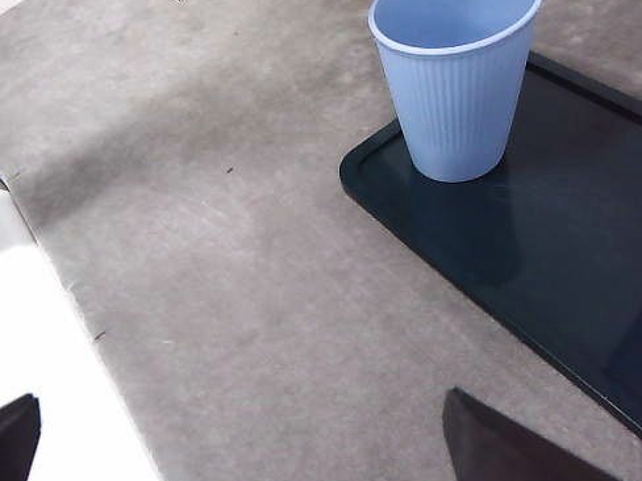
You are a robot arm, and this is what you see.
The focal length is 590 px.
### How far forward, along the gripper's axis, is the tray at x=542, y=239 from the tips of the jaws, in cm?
20.8 centimetres

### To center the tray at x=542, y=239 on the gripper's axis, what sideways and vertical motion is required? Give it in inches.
right 6.5 inches, then down 1.3 inches

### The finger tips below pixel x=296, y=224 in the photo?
yes

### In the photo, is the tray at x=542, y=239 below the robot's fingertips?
no

